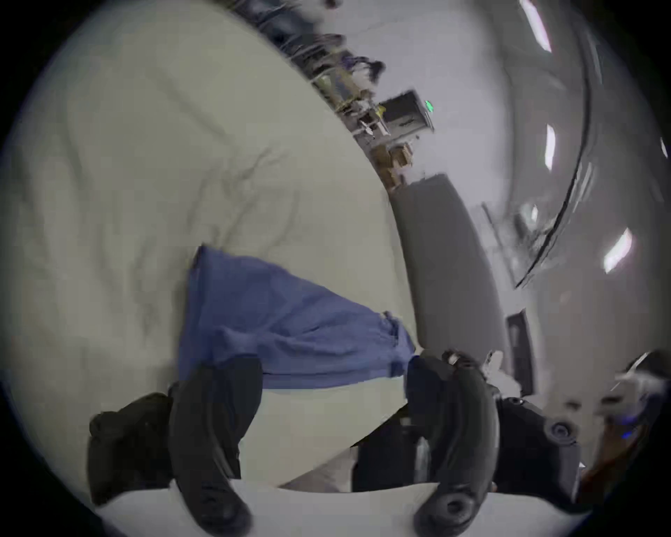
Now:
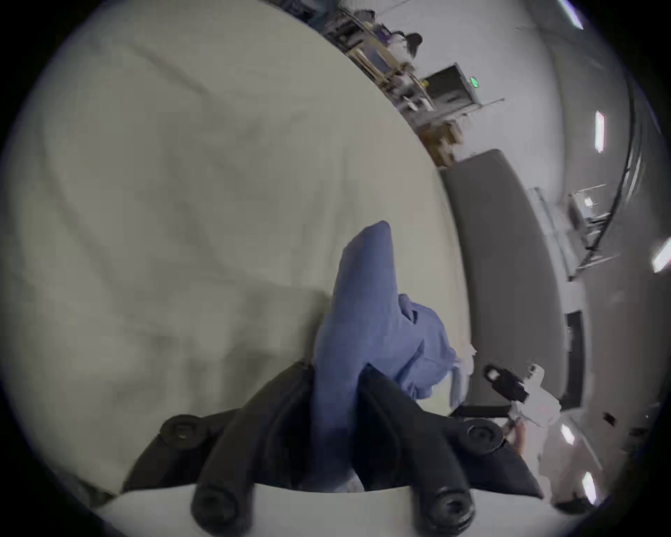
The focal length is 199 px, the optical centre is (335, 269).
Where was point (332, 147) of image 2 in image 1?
[306, 179]
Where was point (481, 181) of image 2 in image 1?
[427, 204]
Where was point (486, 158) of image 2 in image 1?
[433, 181]
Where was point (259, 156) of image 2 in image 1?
[258, 186]
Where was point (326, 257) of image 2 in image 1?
[305, 268]
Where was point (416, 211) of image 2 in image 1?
[367, 231]
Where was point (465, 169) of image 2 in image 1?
[413, 191]
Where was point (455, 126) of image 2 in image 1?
[407, 148]
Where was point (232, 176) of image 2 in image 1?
[241, 201]
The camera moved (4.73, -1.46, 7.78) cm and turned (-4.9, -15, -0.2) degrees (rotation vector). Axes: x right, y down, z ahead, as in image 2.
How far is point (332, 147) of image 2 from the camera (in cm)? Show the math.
Match in image 1: (306, 179)
Lens distortion: too large to triangulate
Depth ≈ 31.4 cm
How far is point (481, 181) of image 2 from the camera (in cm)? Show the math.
Match in image 1: (427, 204)
Lens distortion: too large to triangulate
Depth ≈ 94.2 cm
